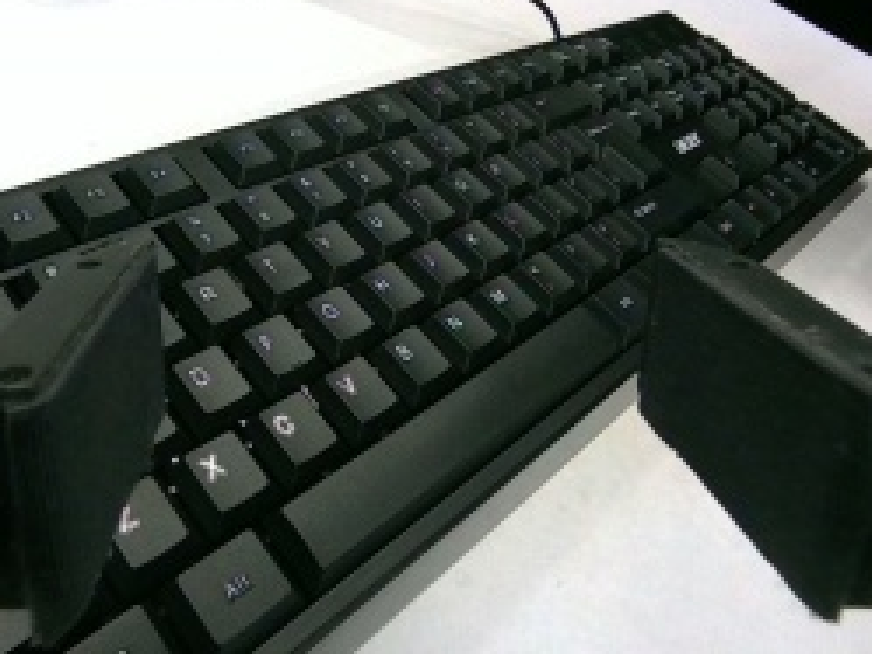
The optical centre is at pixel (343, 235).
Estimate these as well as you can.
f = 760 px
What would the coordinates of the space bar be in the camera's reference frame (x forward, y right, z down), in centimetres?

[15.5, 0.2, 5.7]

